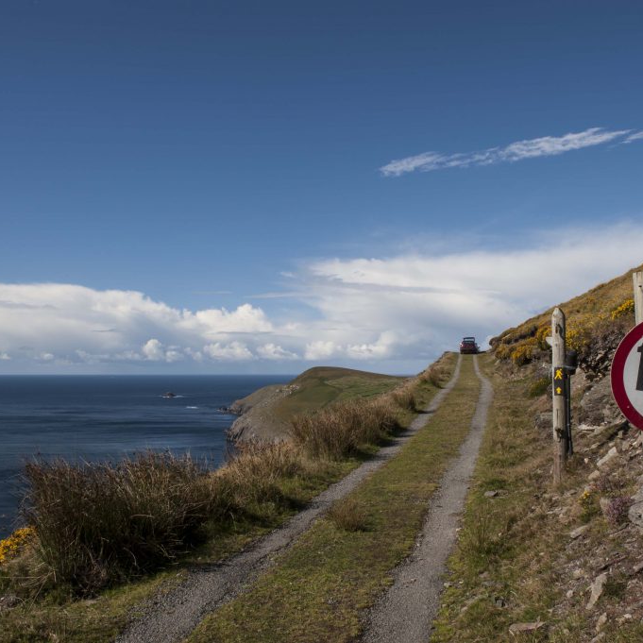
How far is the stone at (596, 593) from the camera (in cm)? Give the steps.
Opposite edges: (604, 572), (588, 608)
Real size ~ 36.8 cm
Size in the image = sqrt((604 - 588)**2 + (608 - 572)**2) = 39 px
Focal length ~ 550 px
Depth = focal length * real size / size in the image = 550 * 36.8 / 39 = 519.0 cm
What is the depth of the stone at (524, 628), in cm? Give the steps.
Opposite edges: (508, 629), (545, 624)
Real size ~ 34.4 cm
Size in the image = sqrt((545 - 508)**2 + (629 - 624)**2) = 37 px
Depth = focal length * real size / size in the image = 550 * 34.4 / 37 = 511.4 cm
